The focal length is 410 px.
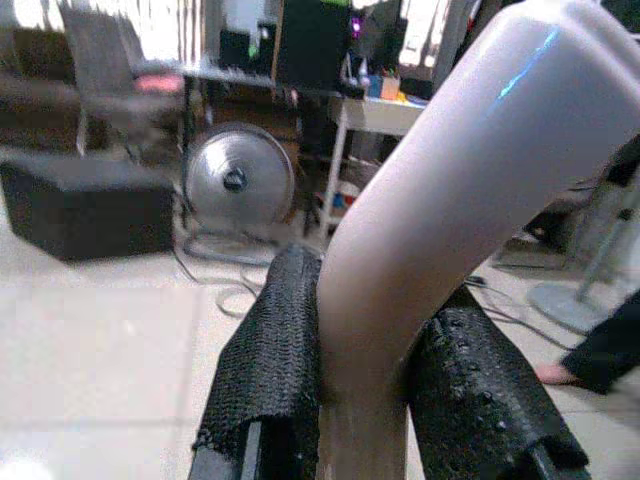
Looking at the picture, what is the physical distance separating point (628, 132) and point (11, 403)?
1130 millimetres

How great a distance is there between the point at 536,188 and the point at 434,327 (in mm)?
27

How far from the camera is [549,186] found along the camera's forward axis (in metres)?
0.061

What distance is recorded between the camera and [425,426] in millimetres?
66

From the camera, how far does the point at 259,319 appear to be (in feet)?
0.213

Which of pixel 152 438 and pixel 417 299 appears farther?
pixel 152 438

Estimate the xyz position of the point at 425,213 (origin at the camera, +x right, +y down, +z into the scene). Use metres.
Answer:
(0.016, -0.004, 0.060)

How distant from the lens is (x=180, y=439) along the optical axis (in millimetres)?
857

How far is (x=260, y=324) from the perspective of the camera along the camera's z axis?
6.4 cm

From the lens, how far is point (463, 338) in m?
0.063

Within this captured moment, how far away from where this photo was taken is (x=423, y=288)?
0.063 metres

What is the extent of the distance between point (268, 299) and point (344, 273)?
0.047 feet

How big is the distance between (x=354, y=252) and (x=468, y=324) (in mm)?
22

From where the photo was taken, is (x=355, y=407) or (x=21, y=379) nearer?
(x=355, y=407)

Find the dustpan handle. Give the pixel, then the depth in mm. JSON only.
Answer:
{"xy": [450, 180], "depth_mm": 59}

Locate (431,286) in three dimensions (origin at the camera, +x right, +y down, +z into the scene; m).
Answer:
(0.017, 0.007, 0.063)

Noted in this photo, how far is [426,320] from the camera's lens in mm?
67
